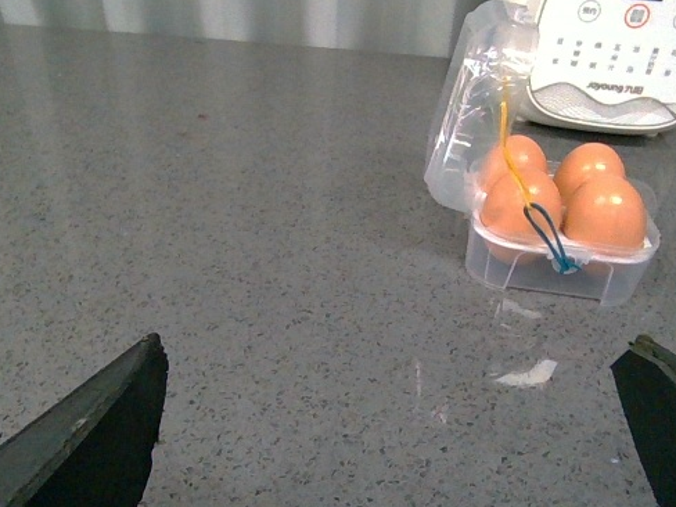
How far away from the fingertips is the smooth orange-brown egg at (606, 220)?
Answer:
Approximately 0.224 m.
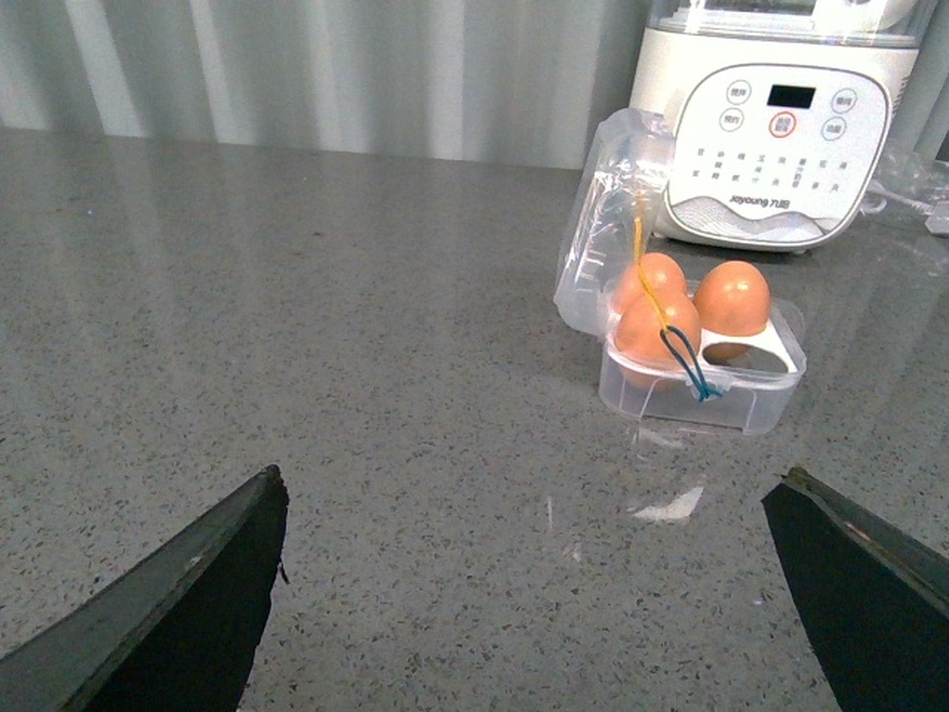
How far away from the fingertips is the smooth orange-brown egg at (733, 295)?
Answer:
Approximately 0.266 m.
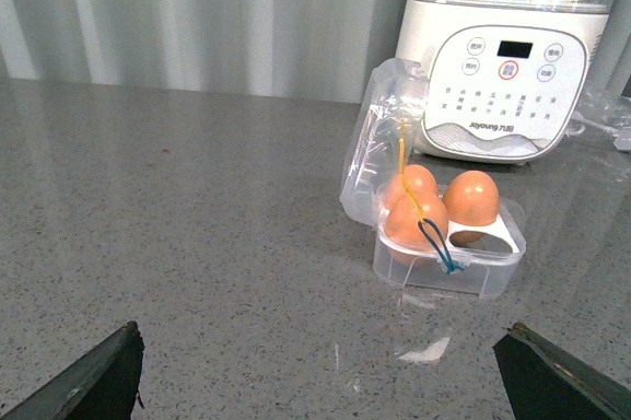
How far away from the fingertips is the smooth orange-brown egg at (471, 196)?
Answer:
Approximately 0.266 m.
